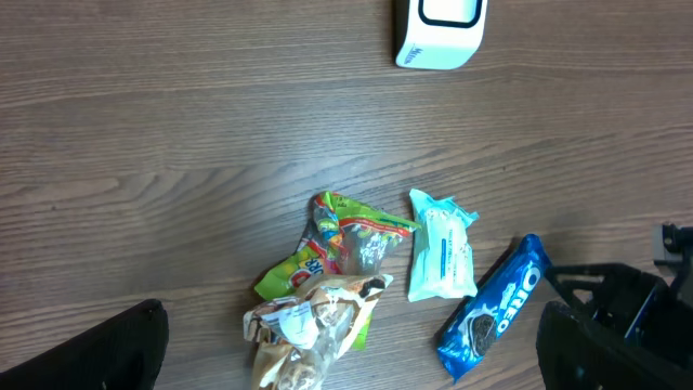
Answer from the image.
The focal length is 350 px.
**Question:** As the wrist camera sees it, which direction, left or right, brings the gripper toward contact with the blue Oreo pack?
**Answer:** right

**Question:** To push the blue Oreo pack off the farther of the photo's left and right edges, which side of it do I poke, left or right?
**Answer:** right

